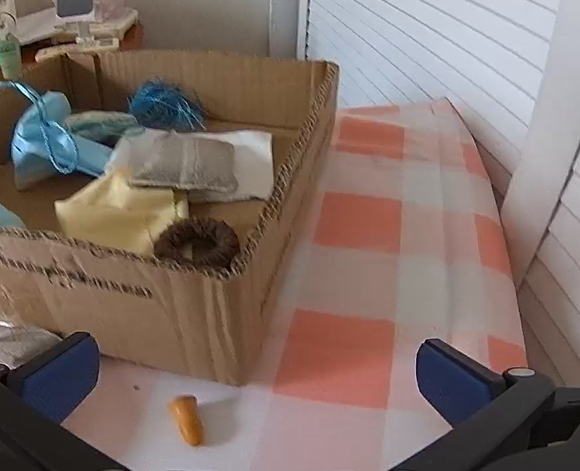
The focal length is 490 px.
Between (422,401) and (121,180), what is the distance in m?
0.21

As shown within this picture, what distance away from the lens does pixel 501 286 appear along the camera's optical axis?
0.948 ft

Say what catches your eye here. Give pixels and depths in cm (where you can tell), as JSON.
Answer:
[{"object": "small orange plug", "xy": [188, 421], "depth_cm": 20.7}, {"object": "grey cloth", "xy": [11, 345], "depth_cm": 22.0}, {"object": "open cardboard box", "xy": [77, 295], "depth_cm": 20.4}, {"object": "brown knitted ring", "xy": [197, 240]}]

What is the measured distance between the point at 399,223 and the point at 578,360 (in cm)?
16.1

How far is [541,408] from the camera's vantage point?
78 mm

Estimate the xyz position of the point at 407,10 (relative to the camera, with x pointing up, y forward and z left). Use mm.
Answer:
(272, 546, -145)

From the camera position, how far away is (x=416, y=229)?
0.33m

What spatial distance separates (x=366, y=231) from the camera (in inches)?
12.71

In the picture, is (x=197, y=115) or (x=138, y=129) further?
(x=197, y=115)

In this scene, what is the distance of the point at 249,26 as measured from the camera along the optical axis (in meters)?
1.00

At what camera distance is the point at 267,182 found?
12.77 inches

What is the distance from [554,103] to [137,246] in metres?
0.28

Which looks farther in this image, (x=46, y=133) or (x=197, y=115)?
(x=197, y=115)

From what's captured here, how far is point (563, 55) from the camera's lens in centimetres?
26.7

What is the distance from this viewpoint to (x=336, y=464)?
0.20 metres

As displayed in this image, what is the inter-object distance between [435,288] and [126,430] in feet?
0.62

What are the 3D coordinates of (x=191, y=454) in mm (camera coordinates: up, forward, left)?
(-98, 203, 43)

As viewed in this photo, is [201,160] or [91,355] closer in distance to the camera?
[91,355]
